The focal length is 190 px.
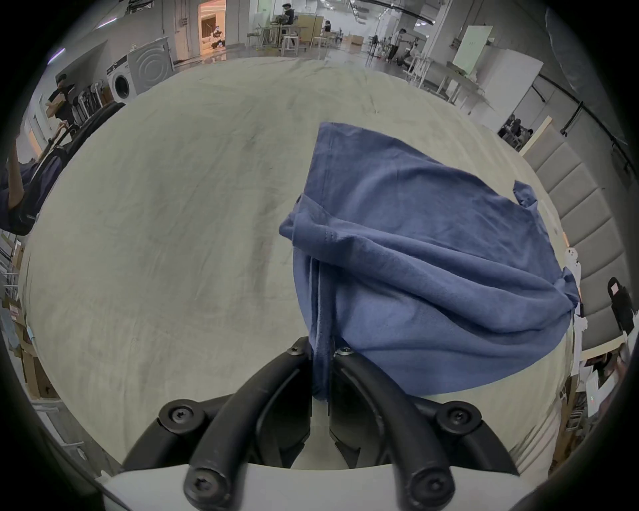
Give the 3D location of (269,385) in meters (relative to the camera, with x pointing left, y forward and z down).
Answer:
(0.020, 0.061, 0.050)

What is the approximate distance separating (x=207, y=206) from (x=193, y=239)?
0.03 meters

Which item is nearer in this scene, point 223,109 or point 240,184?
point 240,184

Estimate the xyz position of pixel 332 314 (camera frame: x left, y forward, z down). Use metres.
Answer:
(-0.009, 0.123, 0.039)

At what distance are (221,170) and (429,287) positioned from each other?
21.8 cm

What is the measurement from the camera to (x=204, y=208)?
0.14 meters

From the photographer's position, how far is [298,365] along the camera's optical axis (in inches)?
3.04

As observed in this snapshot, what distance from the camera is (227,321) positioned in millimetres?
113

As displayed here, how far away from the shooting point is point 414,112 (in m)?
0.32

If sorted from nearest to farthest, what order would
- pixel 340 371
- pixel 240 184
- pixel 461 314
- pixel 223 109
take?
pixel 340 371 → pixel 461 314 → pixel 240 184 → pixel 223 109

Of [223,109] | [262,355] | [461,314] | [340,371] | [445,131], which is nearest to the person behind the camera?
[340,371]

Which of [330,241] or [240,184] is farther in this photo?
[240,184]

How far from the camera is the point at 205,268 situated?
124mm

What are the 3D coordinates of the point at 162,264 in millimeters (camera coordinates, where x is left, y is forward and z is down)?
(127, 118, 6)

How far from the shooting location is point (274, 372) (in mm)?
69

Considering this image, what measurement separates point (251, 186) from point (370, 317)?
0.15 metres

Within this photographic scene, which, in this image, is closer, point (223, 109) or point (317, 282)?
point (317, 282)

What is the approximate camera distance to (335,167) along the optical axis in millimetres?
179

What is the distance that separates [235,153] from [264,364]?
0.665ft

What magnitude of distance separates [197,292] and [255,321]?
4.8cm

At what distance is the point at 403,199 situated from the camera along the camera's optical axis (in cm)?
17.4

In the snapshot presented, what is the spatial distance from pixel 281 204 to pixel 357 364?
0.430 feet

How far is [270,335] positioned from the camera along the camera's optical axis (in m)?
0.11
